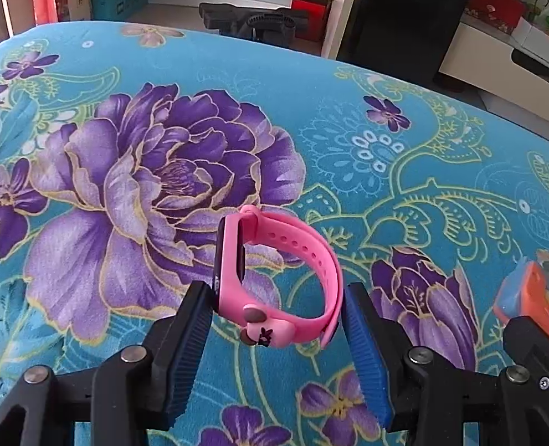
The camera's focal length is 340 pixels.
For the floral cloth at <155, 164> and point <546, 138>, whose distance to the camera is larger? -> Of the two, the floral cloth at <155, 164> and point <546, 138>, the farther is point <546, 138>.
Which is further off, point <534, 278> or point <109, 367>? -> In this photo, of point <534, 278> and point <109, 367>, the more distant one is point <534, 278>.
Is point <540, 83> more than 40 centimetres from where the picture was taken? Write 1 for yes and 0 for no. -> 1
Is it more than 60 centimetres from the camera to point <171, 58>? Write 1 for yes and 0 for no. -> 0
